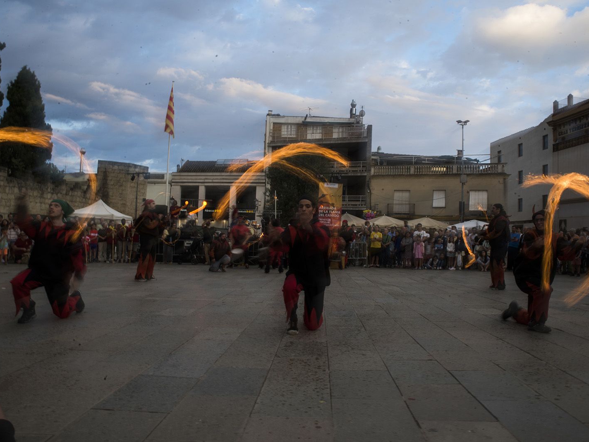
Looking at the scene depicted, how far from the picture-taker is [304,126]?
43242mm

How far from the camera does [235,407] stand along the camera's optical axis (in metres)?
3.40

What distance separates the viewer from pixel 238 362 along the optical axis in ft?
15.1

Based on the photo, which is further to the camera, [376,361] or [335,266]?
[335,266]

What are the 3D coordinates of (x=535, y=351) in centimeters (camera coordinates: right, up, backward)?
(245, -133, -513)

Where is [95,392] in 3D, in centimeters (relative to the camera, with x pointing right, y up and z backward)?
(-141, -122, -366)

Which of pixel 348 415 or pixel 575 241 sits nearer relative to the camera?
pixel 348 415

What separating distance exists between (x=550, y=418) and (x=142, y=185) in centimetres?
3805

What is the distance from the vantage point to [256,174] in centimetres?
3936

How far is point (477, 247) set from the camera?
20864 mm

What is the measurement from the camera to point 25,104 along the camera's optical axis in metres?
28.8

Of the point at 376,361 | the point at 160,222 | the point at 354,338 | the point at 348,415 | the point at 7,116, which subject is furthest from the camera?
the point at 7,116

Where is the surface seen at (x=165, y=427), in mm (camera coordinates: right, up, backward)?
(-759, -1219, -3020)

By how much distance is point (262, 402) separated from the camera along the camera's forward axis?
3.52m

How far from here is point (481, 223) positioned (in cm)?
2650

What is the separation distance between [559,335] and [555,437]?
3.56 metres

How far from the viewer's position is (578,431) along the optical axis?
2.99m

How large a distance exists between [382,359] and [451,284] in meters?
8.98

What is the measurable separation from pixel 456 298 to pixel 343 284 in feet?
11.9

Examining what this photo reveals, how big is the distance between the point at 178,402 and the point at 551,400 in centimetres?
261

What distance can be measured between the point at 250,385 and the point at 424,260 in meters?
19.4

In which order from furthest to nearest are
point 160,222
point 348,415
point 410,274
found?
point 410,274
point 160,222
point 348,415

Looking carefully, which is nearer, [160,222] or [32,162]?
[160,222]
